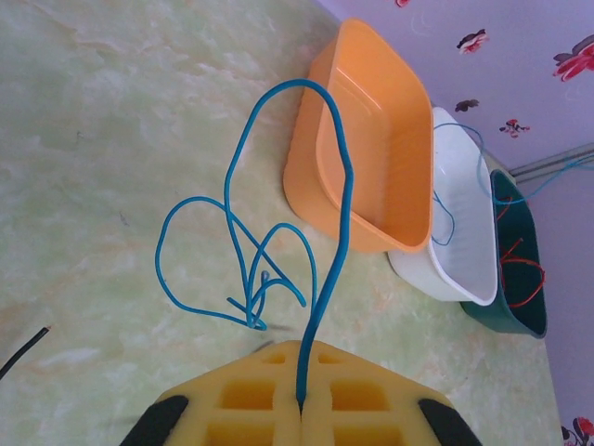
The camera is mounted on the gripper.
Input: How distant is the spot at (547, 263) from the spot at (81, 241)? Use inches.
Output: approx. 35.5 inches
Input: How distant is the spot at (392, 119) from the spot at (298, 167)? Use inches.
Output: approx. 8.8 inches
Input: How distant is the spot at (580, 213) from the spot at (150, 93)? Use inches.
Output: approx. 34.7 inches
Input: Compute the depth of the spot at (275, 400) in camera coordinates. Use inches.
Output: approx. 2.5 inches
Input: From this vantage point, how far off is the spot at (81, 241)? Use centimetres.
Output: approx. 22.4 centimetres
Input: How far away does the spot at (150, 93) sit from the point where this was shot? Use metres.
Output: approx. 0.281 metres
